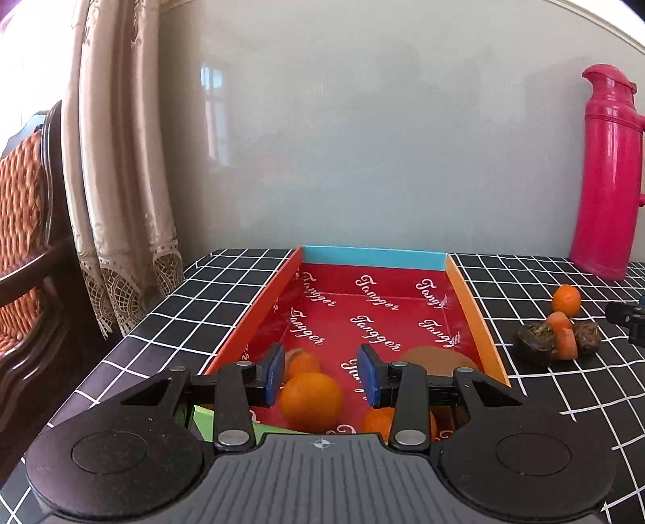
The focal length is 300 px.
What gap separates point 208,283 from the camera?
15.81 inches

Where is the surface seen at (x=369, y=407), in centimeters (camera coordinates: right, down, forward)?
(3.4, 9.4, 20.2)

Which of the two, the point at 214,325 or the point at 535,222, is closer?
the point at 214,325

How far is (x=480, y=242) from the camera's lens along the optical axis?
0.500 m

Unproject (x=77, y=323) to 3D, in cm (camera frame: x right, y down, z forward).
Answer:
(-53.9, 9.9, 49.4)

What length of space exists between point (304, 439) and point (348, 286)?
297mm

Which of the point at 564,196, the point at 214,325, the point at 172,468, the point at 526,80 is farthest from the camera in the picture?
the point at 564,196

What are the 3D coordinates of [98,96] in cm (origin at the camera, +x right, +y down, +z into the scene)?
(-38.3, -31.1, 33.5)

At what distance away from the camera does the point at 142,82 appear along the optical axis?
1.245 feet

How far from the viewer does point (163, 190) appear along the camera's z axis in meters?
0.486

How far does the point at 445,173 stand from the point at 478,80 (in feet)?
0.618

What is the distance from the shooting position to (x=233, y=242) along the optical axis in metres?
0.582

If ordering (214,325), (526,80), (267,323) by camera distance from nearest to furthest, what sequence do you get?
(267,323) < (214,325) < (526,80)

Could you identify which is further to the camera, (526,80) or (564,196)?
(564,196)

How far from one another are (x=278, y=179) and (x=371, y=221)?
18.2 centimetres

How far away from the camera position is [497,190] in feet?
1.498

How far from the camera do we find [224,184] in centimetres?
53.5

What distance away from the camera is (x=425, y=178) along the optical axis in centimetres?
47.5

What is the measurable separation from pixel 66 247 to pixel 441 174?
2.413 feet

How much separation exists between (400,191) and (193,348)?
0.405 meters

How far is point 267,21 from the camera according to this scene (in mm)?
391

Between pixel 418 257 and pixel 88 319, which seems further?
pixel 88 319
